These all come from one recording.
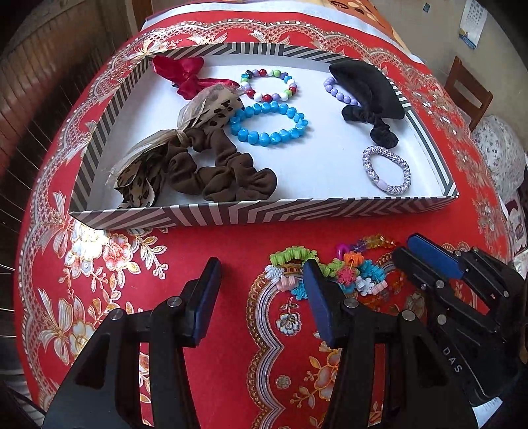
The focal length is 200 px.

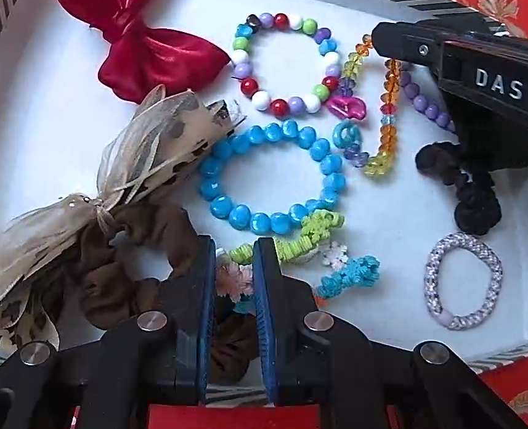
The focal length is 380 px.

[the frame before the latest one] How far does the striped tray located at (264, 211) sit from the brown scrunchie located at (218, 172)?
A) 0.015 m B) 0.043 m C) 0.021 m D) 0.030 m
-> B) 0.043 m
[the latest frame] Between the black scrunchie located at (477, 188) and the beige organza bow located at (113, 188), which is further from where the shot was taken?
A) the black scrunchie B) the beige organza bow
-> A) the black scrunchie
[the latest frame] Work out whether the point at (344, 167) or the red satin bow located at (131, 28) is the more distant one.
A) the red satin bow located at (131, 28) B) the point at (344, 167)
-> B) the point at (344, 167)
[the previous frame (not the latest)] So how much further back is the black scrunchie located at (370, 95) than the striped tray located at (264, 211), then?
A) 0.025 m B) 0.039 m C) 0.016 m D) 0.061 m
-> D) 0.061 m
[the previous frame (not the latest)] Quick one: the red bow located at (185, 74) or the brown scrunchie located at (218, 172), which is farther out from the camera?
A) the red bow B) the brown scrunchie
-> A) the red bow
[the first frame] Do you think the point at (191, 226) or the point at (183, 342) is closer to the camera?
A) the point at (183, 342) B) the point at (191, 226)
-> A) the point at (183, 342)
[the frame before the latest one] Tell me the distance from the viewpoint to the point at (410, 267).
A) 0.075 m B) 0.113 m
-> B) 0.113 m
